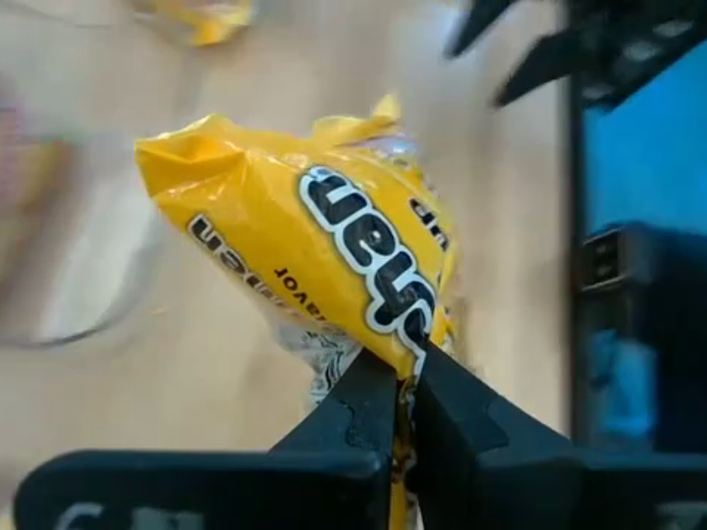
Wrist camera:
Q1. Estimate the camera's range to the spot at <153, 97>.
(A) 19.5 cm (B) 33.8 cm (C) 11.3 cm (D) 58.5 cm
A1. (B) 33.8 cm

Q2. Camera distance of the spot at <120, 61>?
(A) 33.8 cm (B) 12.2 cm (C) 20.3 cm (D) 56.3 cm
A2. (A) 33.8 cm

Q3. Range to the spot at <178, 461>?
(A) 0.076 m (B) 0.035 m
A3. (B) 0.035 m

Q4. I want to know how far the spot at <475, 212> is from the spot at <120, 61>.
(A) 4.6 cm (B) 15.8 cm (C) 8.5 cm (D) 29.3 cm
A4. (D) 29.3 cm

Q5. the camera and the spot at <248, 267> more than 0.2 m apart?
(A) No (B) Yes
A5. (A) No

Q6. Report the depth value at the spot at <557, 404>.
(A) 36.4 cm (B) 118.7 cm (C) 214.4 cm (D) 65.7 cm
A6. (A) 36.4 cm

